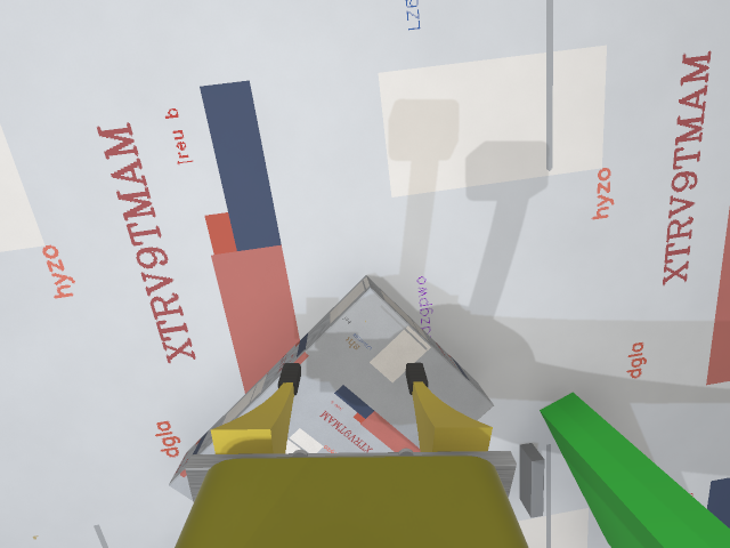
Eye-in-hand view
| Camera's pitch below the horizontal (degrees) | 75 |
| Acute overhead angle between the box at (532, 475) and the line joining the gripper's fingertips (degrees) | 83 |
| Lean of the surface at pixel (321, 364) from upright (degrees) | 90 |
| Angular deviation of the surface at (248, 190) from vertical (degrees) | 90 |
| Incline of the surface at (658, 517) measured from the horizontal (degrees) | 90 |
